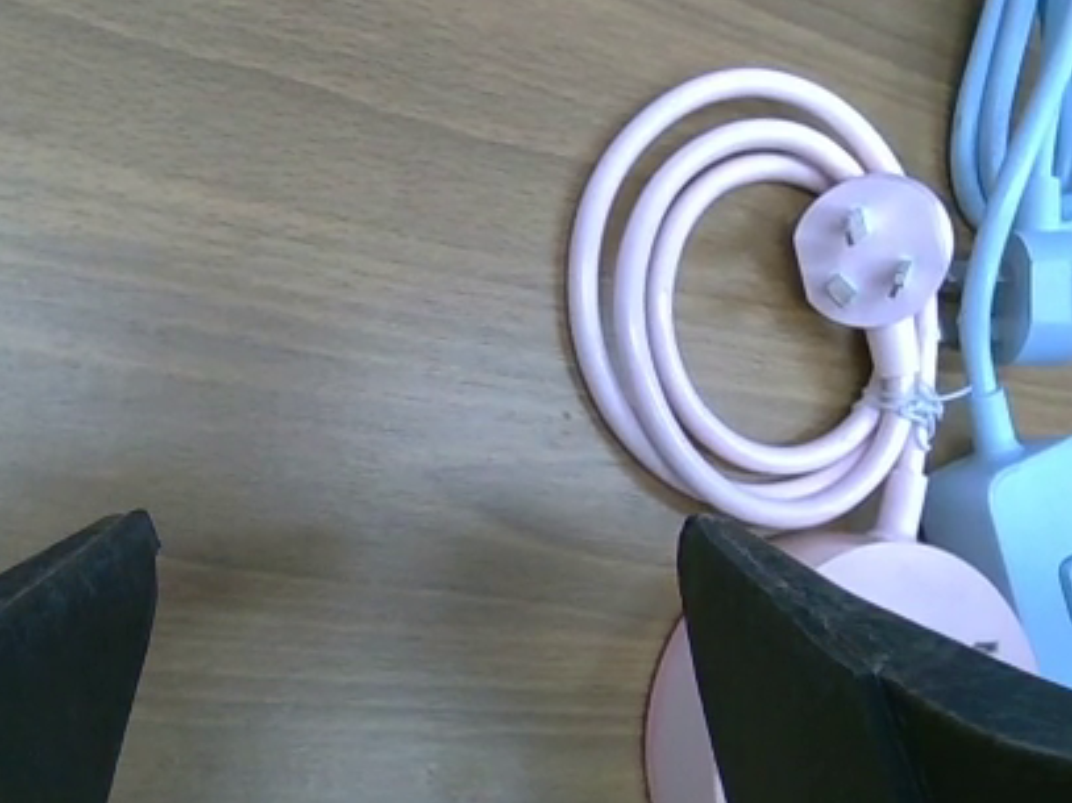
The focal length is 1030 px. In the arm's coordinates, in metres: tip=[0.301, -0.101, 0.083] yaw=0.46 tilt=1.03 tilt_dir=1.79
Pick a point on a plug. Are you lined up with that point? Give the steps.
Plug: at (875, 238)
Going straight down, the gripper lands at: (303, 530)
Error right in the image ≈ 0.133 m
Error up in the image ≈ 0.069 m
Image right, in the arm's axes = (cos(yaw), sin(yaw)) = (cos(0.46), sin(0.46)) = (0.896, 0.444)
Image up, in the arm's axes = (-sin(yaw), cos(yaw)) = (-0.444, 0.896)
Move = error right × image right + error up × image up = 0.133 × (0.896, 0.444) + 0.069 × (-0.444, 0.896) = (0.089, 0.121) m
Goal = tip + move = (0.301, -0.101) + (0.089, 0.121) = (0.390, 0.020) m
Distance to move = √(0.089² + 0.121²) = 0.150 m
Lined up (within 0.02 m)? 0.150 ≥ 0.02, so no
